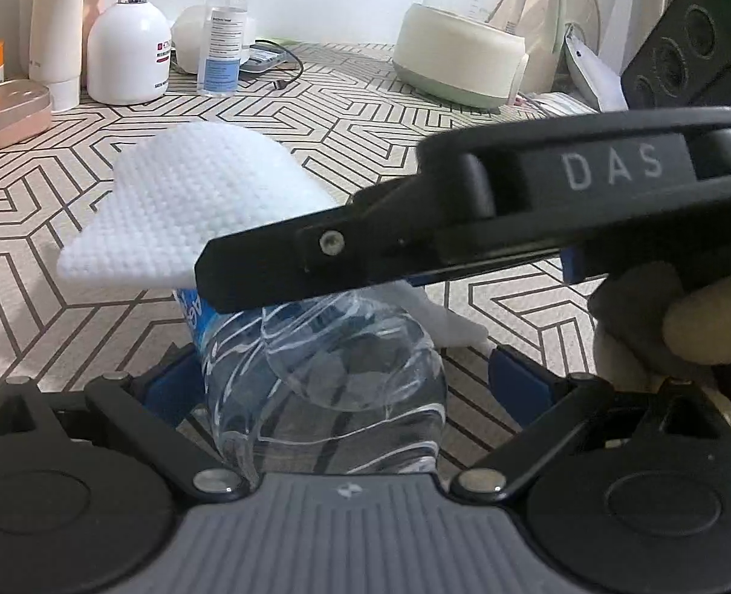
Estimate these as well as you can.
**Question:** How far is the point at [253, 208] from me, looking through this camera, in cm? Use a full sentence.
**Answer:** Seen from the camera, the point at [253, 208] lies at a depth of 12.8 cm.

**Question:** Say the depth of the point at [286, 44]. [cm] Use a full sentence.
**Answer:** The depth of the point at [286, 44] is 57.1 cm.

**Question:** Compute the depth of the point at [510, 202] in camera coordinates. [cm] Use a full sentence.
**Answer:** Along the camera's viewing axis, the point at [510, 202] is 6.8 cm out.

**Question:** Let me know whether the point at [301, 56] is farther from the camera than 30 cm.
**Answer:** Yes.

